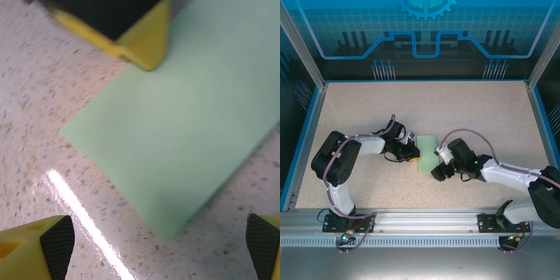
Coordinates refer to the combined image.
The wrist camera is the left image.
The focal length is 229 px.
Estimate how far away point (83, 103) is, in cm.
17.0
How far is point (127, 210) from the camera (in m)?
0.148
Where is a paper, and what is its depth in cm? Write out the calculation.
Position in the image: (203, 111)
Opposite edges: (170, 38), (267, 134)
Span in pixels = √((267 - 170)² + (134 - 38)²) = 136 px
Physical span ≈ 9.8 cm
Distance from the camera = focal length × physical span / span in pixels = 229 × 9.8 / 136 = 16.5 cm
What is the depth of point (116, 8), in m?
0.107
